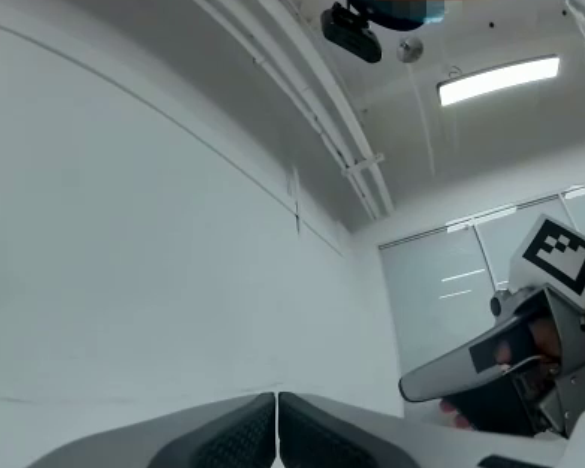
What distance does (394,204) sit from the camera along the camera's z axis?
2.64 m

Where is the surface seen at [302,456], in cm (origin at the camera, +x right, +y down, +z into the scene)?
(0.6, 8.7, 6.2)

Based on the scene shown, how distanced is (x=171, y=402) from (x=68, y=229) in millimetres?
562

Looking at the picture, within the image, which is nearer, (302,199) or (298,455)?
(298,455)

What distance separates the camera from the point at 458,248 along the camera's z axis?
2.04 meters

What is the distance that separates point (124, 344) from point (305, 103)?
164.7 cm

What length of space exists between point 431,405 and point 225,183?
2439mm

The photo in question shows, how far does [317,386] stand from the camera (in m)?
1.09

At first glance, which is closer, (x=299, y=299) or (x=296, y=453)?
(x=296, y=453)

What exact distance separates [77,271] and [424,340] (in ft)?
8.09

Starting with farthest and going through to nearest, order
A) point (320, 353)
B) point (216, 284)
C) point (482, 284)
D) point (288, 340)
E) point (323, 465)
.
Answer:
point (482, 284)
point (320, 353)
point (288, 340)
point (216, 284)
point (323, 465)

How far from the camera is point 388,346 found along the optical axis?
1944 mm

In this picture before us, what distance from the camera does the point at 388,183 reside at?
2.79 m

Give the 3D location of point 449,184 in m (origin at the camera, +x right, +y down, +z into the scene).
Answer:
(1.766, -0.625, 2.359)

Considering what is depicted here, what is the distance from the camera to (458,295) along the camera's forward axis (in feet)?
6.08

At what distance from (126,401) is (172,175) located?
0.78 m

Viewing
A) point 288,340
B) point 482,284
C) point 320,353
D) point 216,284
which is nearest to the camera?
point 216,284

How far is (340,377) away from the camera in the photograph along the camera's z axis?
4.389 feet

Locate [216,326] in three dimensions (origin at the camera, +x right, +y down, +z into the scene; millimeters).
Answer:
(-272, 323, 723)

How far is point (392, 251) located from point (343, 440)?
102.47 inches

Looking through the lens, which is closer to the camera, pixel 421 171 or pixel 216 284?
pixel 216 284

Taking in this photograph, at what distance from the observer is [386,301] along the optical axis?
216.8cm

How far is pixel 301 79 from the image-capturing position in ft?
4.40
